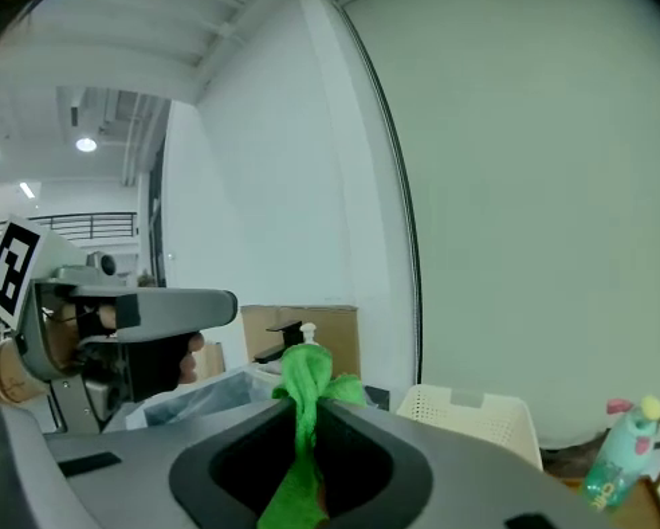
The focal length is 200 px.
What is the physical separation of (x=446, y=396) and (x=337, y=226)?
515 mm

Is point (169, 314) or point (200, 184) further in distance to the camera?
point (200, 184)

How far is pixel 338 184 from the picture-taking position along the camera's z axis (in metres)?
0.58

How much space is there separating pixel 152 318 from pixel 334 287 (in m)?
0.52

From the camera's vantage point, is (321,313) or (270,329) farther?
(321,313)

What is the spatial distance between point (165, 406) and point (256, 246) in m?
0.66

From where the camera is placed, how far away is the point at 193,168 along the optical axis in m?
1.32

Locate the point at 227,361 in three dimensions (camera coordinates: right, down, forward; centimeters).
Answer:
(-60.7, 56.8, 101.6)

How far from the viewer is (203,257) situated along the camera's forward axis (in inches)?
46.64

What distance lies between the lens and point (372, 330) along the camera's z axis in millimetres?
489

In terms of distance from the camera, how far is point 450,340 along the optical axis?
55.6 cm

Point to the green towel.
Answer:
[295,513]

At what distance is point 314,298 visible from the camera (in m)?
0.64

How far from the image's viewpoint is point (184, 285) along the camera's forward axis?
146.5cm

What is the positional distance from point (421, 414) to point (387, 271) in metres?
0.35

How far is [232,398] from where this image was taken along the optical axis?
1.741ft

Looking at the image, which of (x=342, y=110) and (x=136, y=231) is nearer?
(x=342, y=110)

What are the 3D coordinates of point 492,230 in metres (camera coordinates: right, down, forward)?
(0.458, -0.108, 0.500)
